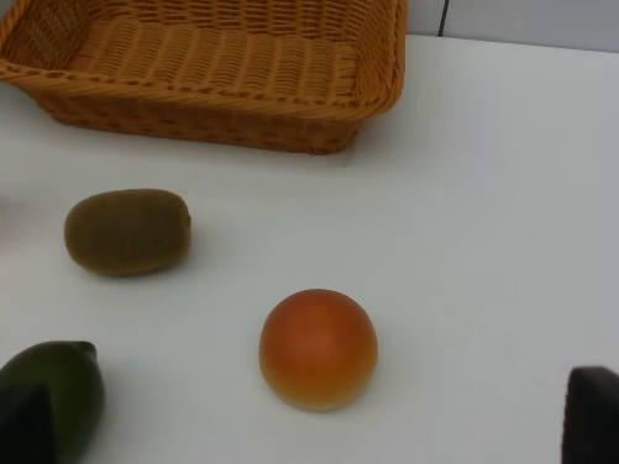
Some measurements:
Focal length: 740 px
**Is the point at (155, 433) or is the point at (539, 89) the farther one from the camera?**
the point at (539, 89)

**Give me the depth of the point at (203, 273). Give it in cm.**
about 47.4 cm

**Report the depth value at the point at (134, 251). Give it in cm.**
about 44.6 cm

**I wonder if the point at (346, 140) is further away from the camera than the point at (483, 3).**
no

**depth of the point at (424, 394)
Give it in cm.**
about 42.4 cm

